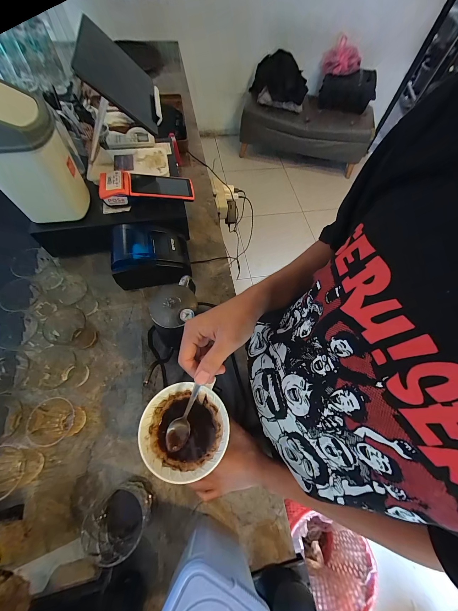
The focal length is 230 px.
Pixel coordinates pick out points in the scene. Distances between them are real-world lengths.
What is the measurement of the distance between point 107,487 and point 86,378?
20.4 cm

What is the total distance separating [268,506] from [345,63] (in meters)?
2.741

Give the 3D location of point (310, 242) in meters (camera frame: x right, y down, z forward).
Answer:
(0.764, -0.589, 2.178)

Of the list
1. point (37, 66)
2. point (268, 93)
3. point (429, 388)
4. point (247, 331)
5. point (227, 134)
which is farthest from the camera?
point (227, 134)

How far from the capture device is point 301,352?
273 mm

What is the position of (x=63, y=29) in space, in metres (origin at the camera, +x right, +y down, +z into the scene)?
(-0.675, -1.126, 0.952)

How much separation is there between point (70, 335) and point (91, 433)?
0.210 meters

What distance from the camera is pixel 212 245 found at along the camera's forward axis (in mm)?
666

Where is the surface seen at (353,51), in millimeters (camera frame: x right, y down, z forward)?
(936, -1906, 1750)

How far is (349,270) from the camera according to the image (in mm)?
214

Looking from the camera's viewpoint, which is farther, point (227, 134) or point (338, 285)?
point (227, 134)

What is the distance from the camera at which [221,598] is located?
0.236 metres

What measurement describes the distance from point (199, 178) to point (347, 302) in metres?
0.734

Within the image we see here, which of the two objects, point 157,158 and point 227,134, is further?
point 227,134

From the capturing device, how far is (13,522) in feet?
0.970

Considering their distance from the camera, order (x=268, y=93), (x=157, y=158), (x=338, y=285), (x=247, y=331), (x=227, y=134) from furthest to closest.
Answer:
(x=227, y=134)
(x=268, y=93)
(x=157, y=158)
(x=247, y=331)
(x=338, y=285)

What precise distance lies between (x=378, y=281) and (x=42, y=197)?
60.4 cm

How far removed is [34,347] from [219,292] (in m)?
0.413

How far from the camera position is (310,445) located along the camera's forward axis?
271 mm

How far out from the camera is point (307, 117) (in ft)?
6.562

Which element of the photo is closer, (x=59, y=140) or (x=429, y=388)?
(x=429, y=388)

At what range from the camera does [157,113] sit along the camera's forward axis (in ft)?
1.585

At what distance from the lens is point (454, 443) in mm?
144
